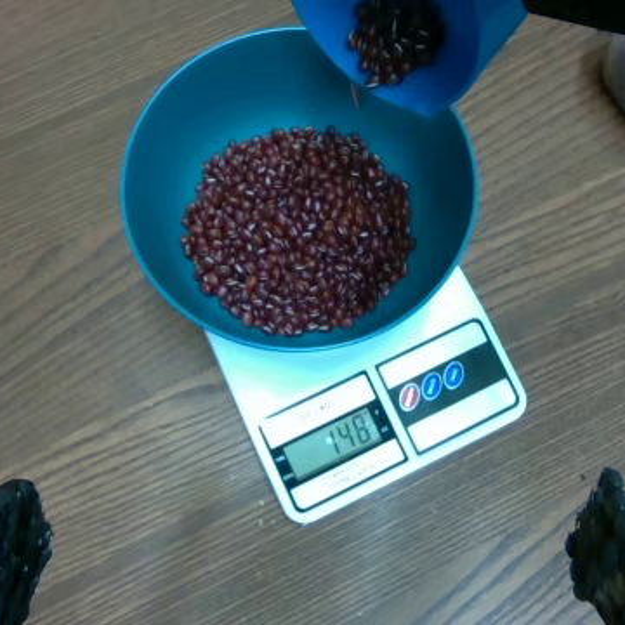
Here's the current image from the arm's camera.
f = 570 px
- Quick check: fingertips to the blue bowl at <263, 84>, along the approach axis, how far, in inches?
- approx. 10.4 inches
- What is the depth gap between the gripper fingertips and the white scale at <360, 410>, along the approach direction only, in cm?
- approx. 19.3 centimeters
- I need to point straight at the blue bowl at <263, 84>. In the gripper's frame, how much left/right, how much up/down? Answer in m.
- left 0.032 meters, then up 0.049 meters
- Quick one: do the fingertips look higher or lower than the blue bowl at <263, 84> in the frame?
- lower
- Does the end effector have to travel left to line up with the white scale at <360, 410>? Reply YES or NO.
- NO
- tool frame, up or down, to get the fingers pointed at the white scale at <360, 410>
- down
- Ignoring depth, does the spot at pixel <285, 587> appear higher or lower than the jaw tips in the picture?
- lower
